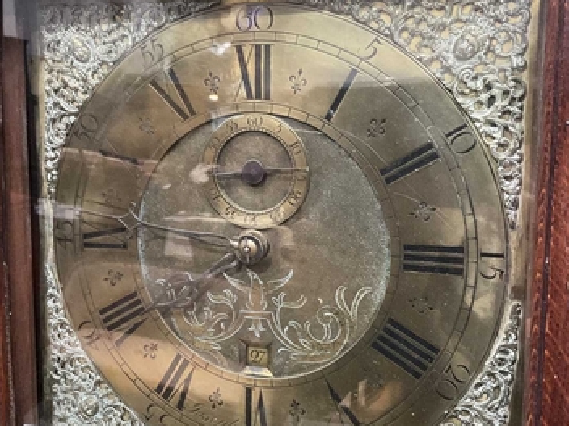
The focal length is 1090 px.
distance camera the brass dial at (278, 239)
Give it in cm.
64cm
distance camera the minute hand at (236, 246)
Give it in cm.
65cm
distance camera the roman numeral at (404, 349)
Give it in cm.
62cm
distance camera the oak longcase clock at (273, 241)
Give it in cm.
64cm
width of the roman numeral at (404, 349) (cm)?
2cm
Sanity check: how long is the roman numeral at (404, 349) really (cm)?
3cm
